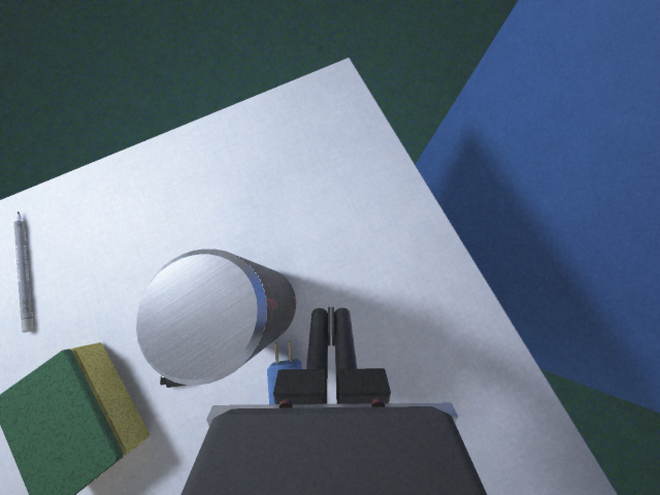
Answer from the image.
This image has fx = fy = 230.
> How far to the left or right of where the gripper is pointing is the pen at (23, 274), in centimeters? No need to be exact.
32 cm left.
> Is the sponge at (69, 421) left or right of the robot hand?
Left.
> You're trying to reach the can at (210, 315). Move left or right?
Left.
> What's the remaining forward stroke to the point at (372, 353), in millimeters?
Roughly 41 mm.
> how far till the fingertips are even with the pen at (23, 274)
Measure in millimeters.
Roughly 88 mm.
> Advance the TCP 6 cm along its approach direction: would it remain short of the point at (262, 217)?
Yep.
